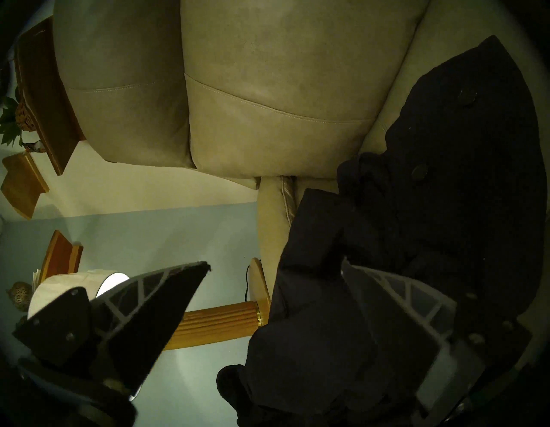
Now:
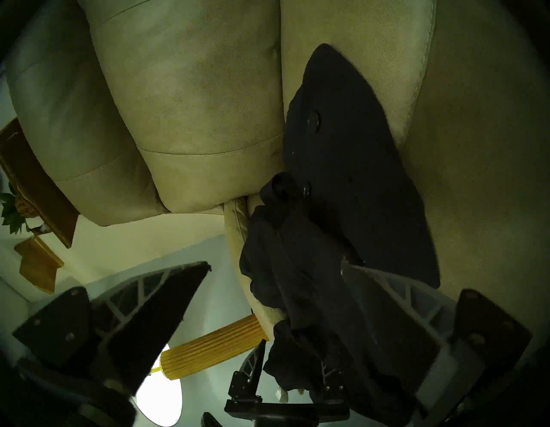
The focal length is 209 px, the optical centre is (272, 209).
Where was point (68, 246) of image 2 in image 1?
[59, 173]
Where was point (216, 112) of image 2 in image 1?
[325, 61]
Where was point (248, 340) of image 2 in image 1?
[239, 329]
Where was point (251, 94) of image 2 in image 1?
[373, 58]
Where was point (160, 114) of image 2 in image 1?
[247, 37]
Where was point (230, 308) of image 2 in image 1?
[216, 284]
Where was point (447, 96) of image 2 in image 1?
out of view
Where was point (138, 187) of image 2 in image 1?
[170, 126]
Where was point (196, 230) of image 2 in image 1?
[199, 192]
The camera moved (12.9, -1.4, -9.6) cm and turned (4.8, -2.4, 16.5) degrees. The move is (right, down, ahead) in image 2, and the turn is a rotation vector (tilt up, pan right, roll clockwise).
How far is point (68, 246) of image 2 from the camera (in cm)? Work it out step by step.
Match in image 1: (59, 173)
Lens distortion: too large to triangulate
Depth by eye ≈ 83.0 cm
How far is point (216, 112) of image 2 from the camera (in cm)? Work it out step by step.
Match in image 1: (325, 61)
Lens distortion: too large to triangulate
Depth by eye ≈ 37.6 cm
